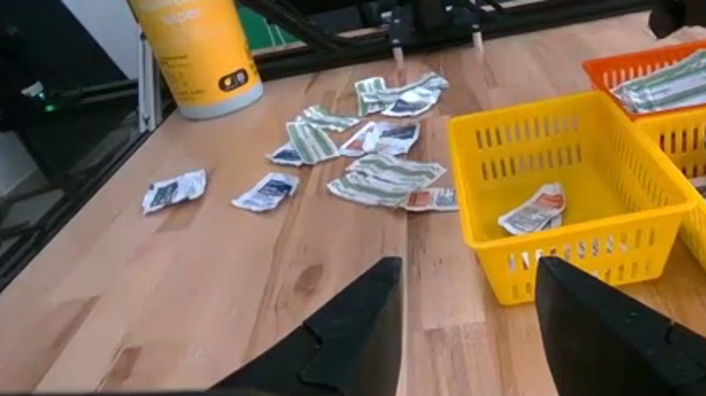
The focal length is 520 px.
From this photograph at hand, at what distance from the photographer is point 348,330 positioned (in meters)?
0.074

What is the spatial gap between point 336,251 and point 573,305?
291mm

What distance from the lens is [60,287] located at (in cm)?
42.3

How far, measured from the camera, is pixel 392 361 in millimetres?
90

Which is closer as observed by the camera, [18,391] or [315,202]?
[18,391]

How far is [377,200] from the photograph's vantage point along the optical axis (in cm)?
40.9

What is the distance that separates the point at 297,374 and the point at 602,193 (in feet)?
1.072

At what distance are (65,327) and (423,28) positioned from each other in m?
0.532

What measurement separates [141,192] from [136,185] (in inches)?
0.85

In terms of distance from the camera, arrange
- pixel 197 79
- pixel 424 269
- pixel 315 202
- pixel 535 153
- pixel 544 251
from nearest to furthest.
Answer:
pixel 544 251, pixel 424 269, pixel 535 153, pixel 315 202, pixel 197 79

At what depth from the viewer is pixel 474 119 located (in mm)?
365

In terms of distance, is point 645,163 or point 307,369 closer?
point 307,369

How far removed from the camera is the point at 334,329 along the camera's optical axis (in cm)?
7.5

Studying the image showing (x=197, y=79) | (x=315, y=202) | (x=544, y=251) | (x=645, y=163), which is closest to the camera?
(x=544, y=251)

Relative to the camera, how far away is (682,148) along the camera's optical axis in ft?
1.011

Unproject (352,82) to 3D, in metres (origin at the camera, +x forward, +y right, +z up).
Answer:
(0.660, 0.001, 0.144)

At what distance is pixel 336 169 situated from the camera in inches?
18.51

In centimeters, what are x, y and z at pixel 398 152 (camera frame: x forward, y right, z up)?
(46.8, 4.2, 4.1)

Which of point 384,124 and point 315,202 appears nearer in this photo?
point 315,202

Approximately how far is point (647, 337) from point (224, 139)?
567mm

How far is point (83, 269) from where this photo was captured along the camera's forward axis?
1.426ft

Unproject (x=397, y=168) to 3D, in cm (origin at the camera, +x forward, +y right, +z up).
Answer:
(44.2, 3.8, 2.5)

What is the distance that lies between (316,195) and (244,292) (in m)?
0.113
